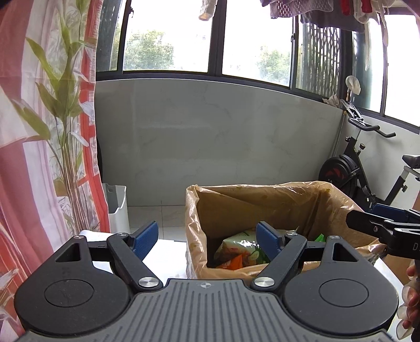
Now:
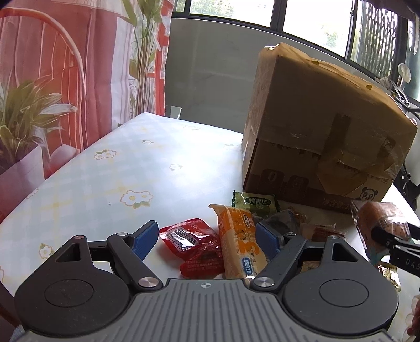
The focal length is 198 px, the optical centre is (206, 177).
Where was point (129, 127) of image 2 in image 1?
hidden
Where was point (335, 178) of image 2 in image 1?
hidden
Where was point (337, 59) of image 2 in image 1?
[281, 91]
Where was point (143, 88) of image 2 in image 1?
[78, 199]
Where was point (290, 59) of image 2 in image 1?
hidden
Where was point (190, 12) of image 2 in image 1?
[124, 69]
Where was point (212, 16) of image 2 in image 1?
[148, 71]
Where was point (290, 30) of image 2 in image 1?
[230, 71]
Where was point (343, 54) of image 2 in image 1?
[287, 83]
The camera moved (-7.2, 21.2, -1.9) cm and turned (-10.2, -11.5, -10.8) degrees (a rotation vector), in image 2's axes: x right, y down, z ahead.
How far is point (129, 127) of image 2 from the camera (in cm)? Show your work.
In image 1: hidden, so can't triangulate
Estimated depth ~ 46.7 cm
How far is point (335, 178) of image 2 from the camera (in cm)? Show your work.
In image 1: hidden, so can't triangulate
Estimated depth ~ 25.5 cm
